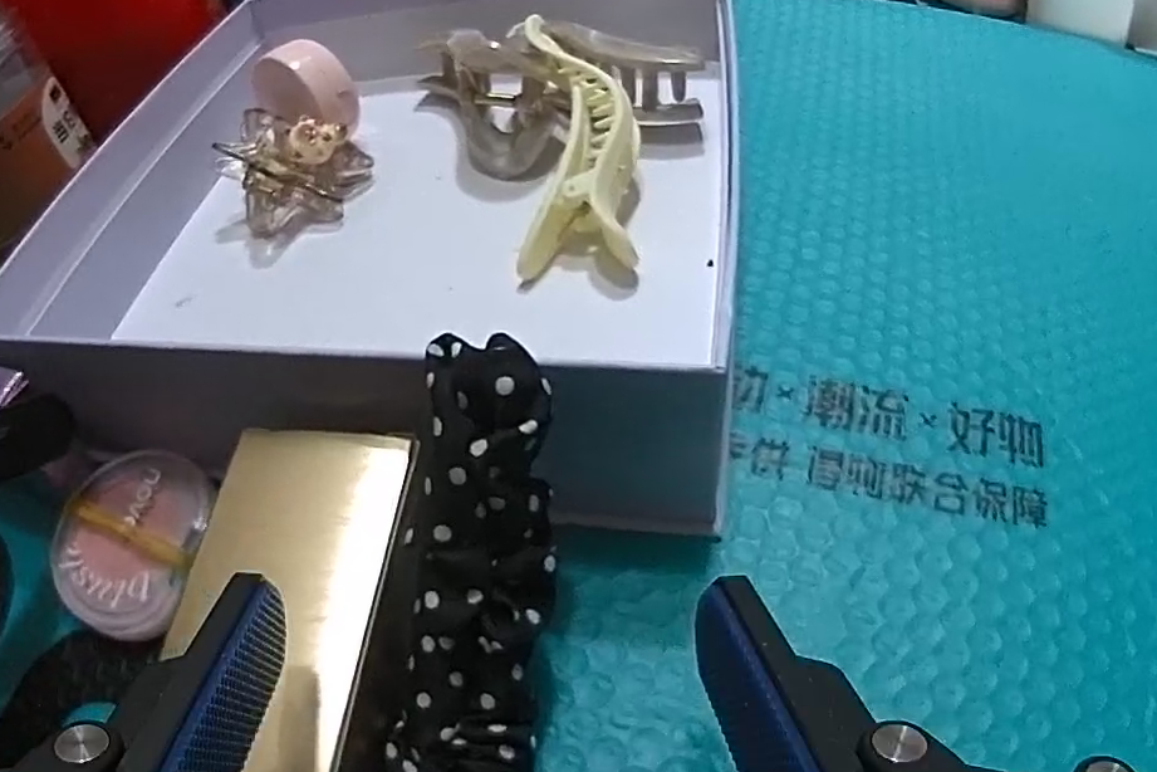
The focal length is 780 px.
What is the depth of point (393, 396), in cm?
16.2
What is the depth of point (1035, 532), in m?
0.153
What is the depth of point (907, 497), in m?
0.169
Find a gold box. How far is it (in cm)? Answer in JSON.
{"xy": [314, 511], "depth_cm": 15.7}
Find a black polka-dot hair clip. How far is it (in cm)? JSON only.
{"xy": [460, 755], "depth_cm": 13.4}
